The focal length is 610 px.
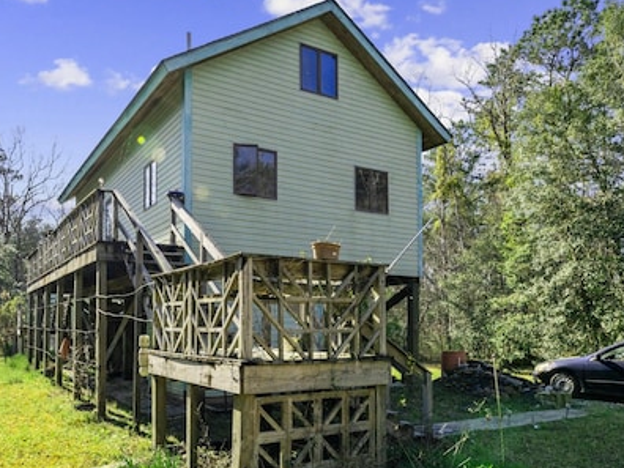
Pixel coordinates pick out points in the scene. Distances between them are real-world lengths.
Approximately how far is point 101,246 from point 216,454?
16.3ft

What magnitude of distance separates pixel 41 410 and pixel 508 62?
2606 cm

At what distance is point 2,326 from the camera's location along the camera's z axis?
27253 millimetres

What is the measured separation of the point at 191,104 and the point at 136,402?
546 centimetres

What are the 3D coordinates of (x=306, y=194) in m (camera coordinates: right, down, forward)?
(-0.14, -0.85, 13.05)

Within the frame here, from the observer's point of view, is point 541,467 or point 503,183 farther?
point 503,183

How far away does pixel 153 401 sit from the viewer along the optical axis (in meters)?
7.97

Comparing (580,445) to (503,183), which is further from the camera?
(503,183)

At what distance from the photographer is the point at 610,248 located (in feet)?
64.0

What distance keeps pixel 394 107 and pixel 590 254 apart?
28.2ft

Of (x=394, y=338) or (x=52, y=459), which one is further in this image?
(x=394, y=338)

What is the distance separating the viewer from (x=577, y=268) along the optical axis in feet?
63.4

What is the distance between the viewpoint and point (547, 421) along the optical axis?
35.4 ft

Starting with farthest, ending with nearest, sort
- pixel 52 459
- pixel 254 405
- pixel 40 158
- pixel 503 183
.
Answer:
pixel 40 158
pixel 503 183
pixel 52 459
pixel 254 405

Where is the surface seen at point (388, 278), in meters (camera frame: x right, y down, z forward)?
(1.75, 1.01, 14.58)

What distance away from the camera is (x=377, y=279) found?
6.94 meters

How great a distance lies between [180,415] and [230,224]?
3626 millimetres

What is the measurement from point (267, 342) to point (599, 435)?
6122 millimetres

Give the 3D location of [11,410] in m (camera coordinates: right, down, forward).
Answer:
(-5.51, 3.24, 10.93)

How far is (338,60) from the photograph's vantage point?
45.7ft

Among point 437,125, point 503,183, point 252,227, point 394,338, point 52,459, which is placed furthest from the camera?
point 503,183

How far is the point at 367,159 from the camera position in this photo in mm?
14245

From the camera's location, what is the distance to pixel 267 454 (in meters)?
6.10
